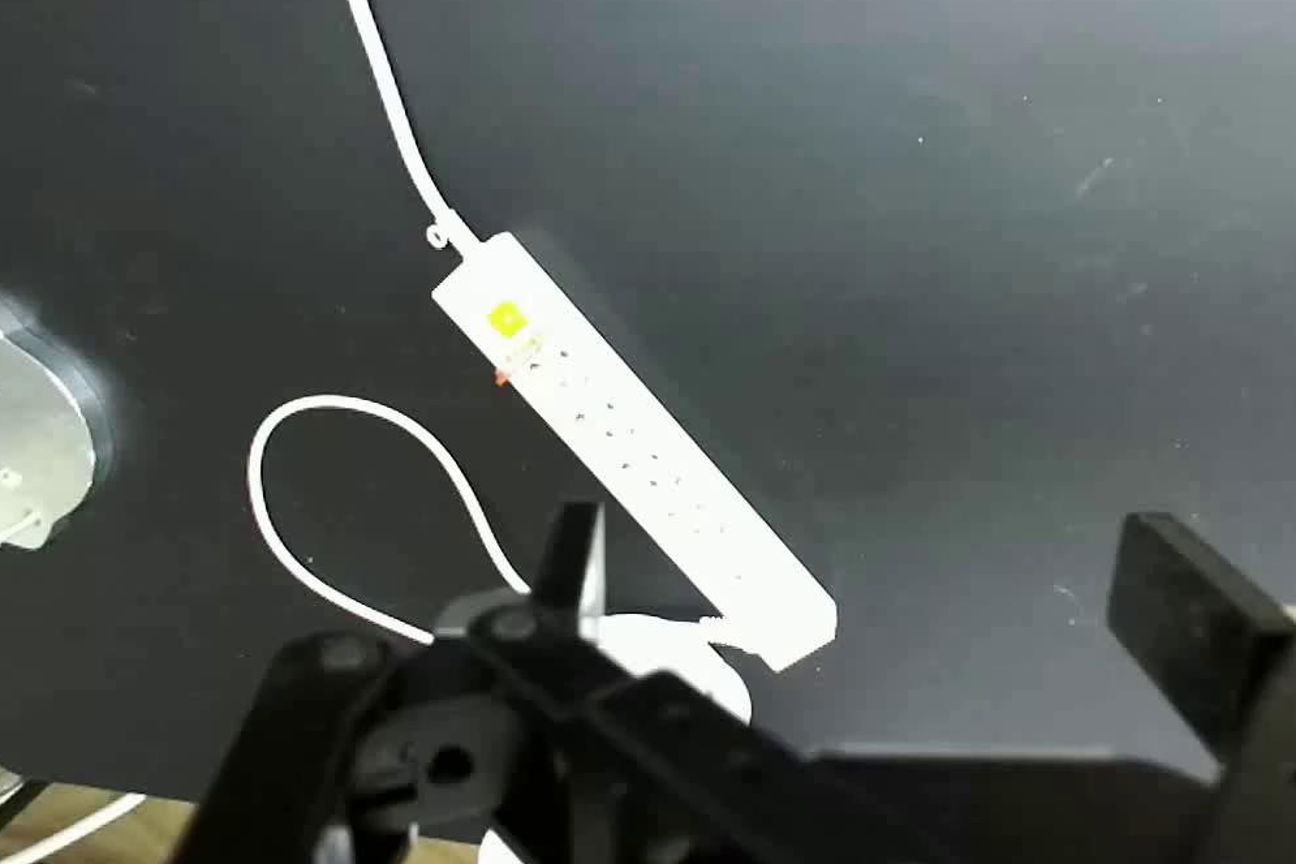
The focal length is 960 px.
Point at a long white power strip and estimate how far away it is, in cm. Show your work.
Location: (502, 300)
Edge pixels: (465, 258), (813, 651)
Size in pixels = √((813 − 465)² + (651 − 258)²) = 525 px
Physical size ≈ 32.4 cm
Depth = focal length × physical size ÷ size in pixels = 960 × 32.4 ÷ 525 = 59.2 cm
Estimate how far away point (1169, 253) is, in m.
0.52
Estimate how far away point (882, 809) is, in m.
0.08
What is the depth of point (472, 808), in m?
0.12
